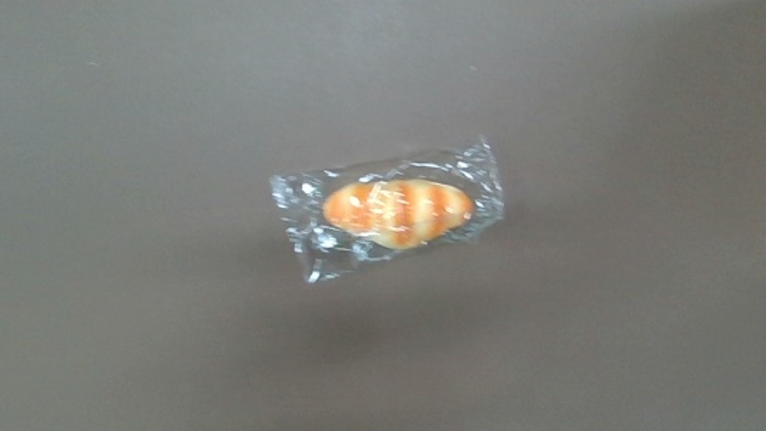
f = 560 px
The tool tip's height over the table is 14 inches.
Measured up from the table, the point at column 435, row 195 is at 1 inch.
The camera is 20 inches above the table.
